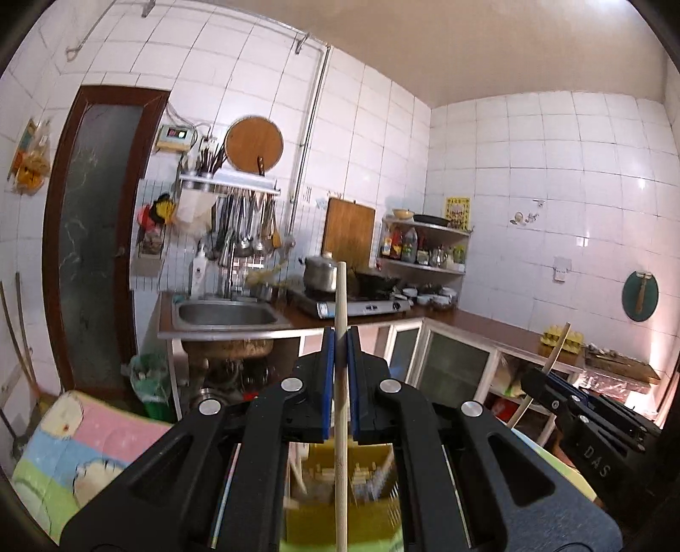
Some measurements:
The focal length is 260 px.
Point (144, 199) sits 1.07 m from the camera.
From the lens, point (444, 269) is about 1.95 m away.
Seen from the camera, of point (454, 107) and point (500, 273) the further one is point (454, 107).
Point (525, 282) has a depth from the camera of 1.60 m.
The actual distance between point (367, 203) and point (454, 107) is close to 1.47 m.
